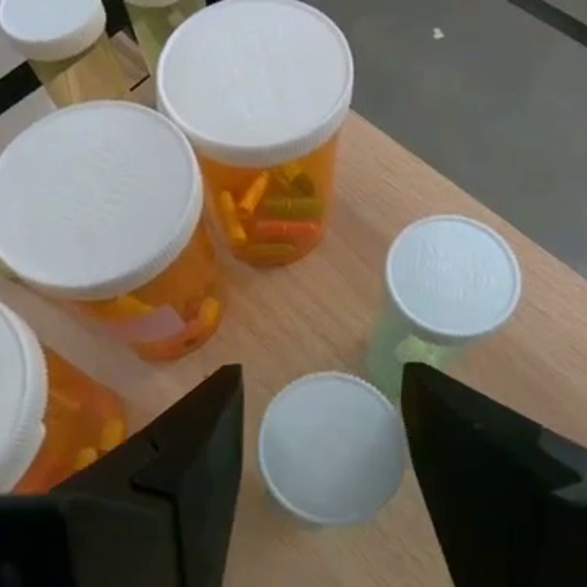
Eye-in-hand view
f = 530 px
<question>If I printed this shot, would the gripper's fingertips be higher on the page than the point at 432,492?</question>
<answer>yes</answer>
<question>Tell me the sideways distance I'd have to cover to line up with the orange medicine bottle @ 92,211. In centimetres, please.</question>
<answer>5 cm left</answer>
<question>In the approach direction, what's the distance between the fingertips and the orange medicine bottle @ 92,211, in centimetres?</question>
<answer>~1 cm</answer>
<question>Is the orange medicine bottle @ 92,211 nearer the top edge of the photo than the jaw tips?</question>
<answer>yes</answer>
